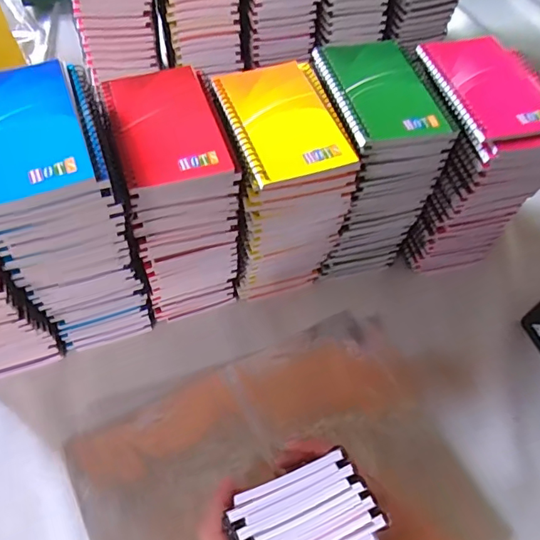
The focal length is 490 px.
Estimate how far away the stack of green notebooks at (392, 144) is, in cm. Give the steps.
Opposite edges: (379, 41), (389, 266)
Real span: about 23.9 cm
Apparent span = sqrt((389 - 379)^2 + (266 - 41)^2) = 225 px
Distance = focal length * real span / apparent span = 490 * 23.9 / 225 = 52.0 cm
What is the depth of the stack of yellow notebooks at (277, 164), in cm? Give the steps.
Opposite edges: (277, 65), (305, 284)
Real span: about 22.4 cm
Apparent span = sqrt((305 - 277)^2 + (284 - 65)^2) = 221 px
Distance = focal length * real span / apparent span = 490 * 22.4 / 221 = 49.7 cm
